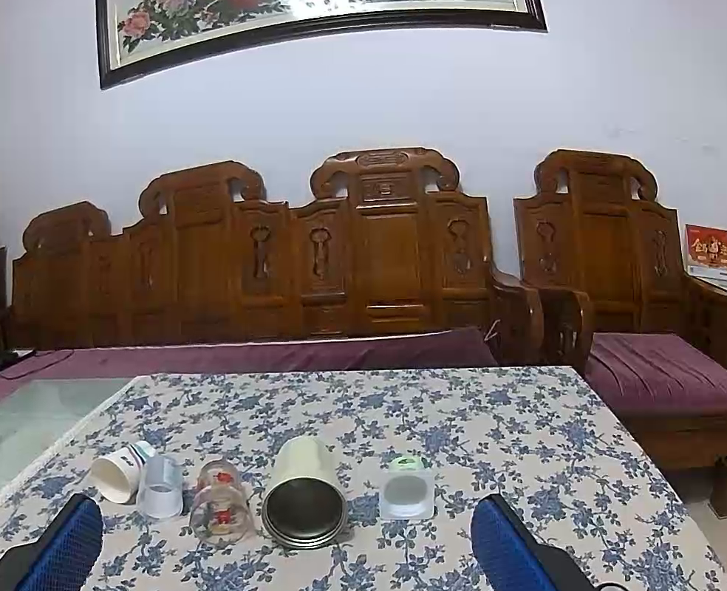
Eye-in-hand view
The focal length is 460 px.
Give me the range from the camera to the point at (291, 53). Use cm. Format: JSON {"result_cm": 156.6}
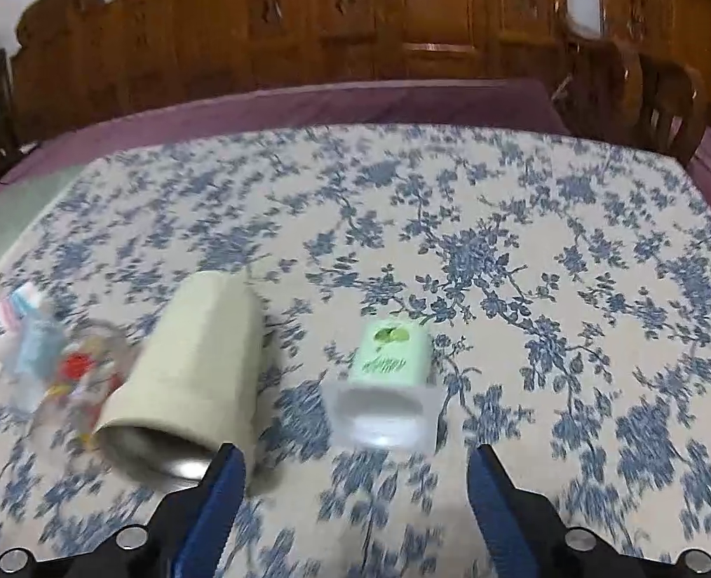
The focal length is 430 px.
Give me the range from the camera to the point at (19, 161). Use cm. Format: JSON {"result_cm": 129.1}
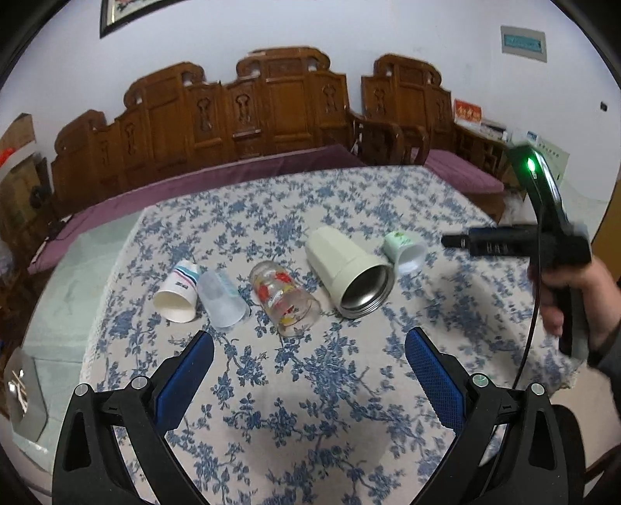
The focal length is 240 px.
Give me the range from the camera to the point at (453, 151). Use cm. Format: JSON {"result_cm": 132.8}
